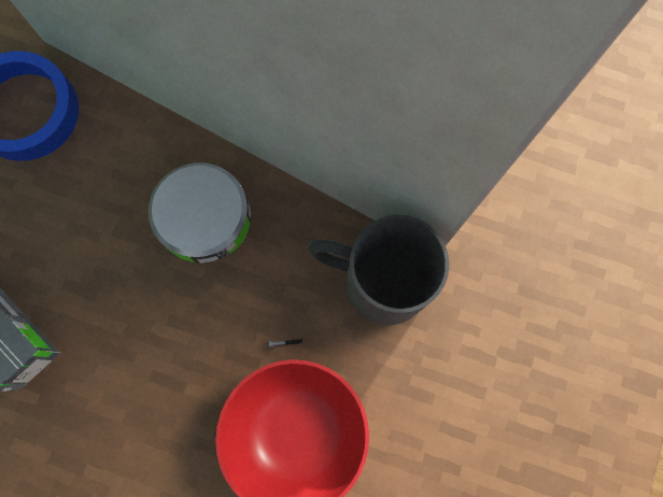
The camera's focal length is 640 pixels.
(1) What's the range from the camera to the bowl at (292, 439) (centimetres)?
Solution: 54.5
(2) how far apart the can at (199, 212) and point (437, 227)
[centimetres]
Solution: 20.4
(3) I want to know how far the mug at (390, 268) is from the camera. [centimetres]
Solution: 57.7
